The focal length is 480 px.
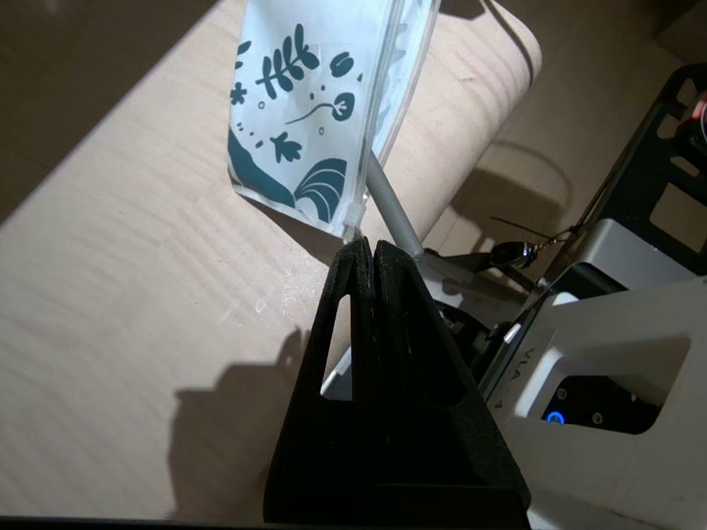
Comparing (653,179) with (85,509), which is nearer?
(85,509)

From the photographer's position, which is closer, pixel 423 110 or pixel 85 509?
pixel 85 509

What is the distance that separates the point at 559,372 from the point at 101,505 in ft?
1.119

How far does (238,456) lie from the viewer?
0.268m

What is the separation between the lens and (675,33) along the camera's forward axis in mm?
1255

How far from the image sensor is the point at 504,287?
2.913ft

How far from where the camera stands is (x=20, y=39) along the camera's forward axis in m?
0.291

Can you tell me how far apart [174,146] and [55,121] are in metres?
0.073

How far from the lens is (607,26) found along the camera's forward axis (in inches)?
51.08

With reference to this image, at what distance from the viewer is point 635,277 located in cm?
44.5

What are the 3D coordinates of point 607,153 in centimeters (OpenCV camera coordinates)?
(65.2, -28.7, 125.7)

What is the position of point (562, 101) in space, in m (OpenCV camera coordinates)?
(0.529, -0.415, 1.242)

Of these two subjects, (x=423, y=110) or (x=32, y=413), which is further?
(x=423, y=110)

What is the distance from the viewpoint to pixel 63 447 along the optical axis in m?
0.251

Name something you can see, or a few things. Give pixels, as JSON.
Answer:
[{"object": "toothbrush", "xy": [389, 213]}]

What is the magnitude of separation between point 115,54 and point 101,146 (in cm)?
6.4

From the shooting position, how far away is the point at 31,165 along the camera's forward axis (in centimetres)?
27.7

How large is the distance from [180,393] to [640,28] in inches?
60.48
